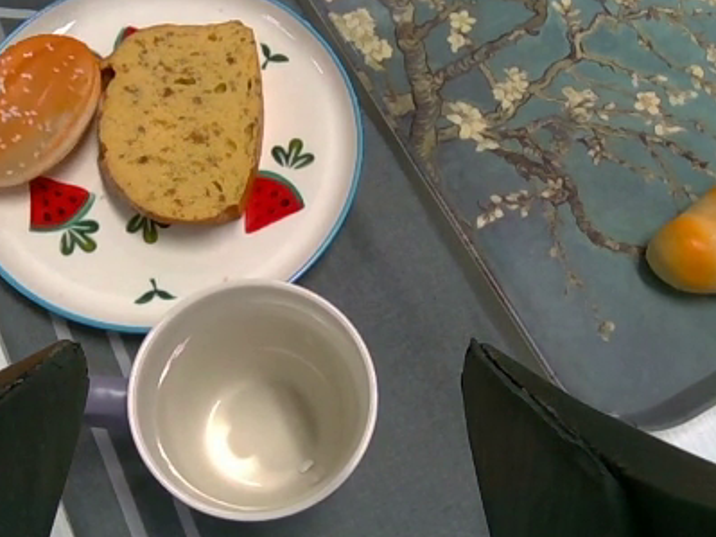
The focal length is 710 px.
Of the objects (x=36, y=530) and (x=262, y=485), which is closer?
(x=36, y=530)

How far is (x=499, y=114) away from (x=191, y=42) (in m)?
0.171

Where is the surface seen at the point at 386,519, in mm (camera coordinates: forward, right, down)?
(313, 12, 112)

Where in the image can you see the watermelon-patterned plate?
[176, 291]

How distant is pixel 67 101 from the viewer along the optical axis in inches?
12.99

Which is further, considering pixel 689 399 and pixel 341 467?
pixel 689 399

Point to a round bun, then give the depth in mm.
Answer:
[31, 110], 325 mm

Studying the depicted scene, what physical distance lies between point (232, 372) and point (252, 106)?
5.19 inches

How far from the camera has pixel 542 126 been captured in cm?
39.5

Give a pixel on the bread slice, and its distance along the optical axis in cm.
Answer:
(183, 121), 34.2 cm

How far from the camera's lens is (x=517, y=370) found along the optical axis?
0.424ft

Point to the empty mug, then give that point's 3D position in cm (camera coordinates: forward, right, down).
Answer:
[250, 399], at (32.2, -5.0, 6.1)

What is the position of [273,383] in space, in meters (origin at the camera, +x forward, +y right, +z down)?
(0.323, -0.039, 0.053)

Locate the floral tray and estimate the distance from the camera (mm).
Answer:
[571, 74], 409 mm

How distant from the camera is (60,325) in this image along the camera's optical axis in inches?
12.87

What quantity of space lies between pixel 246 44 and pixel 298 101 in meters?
0.041

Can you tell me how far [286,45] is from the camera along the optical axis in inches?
15.26

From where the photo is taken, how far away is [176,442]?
10.62 inches

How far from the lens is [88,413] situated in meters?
0.238

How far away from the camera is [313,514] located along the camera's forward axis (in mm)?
311

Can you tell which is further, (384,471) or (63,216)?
(63,216)

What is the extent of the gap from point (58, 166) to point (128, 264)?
6.8 cm
